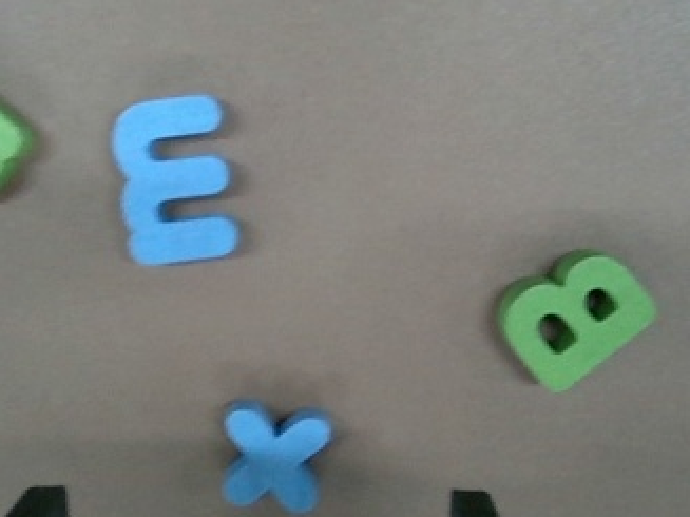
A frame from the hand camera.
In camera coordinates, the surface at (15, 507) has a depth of 5.6 in.
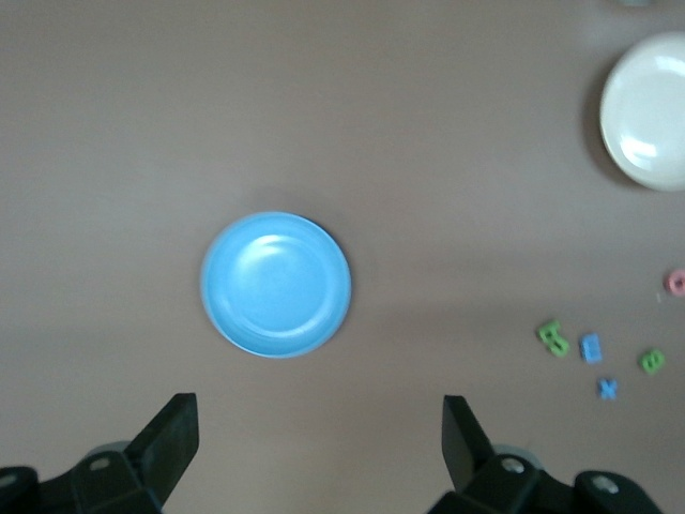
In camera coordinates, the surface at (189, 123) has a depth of 22.4 in.
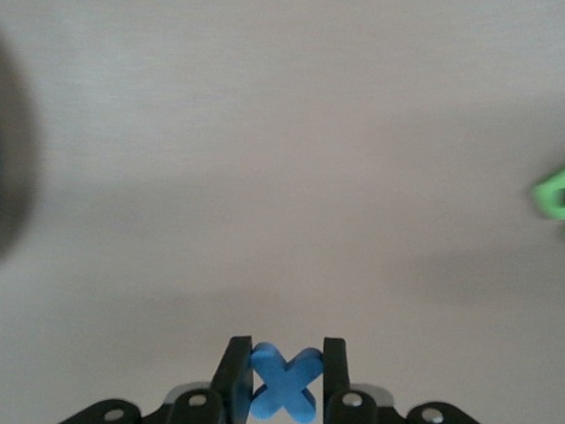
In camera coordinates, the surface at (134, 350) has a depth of 11.6 in.
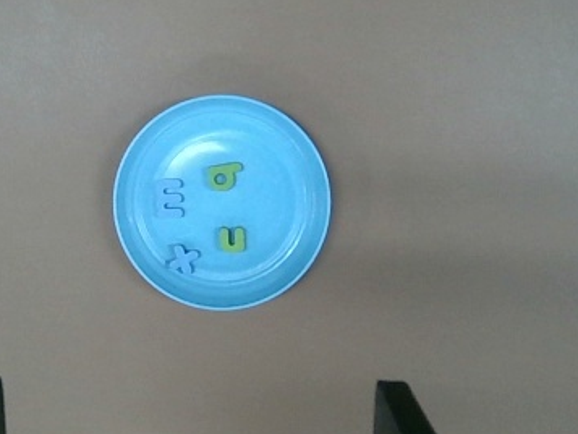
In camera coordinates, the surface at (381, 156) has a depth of 23.9 in.
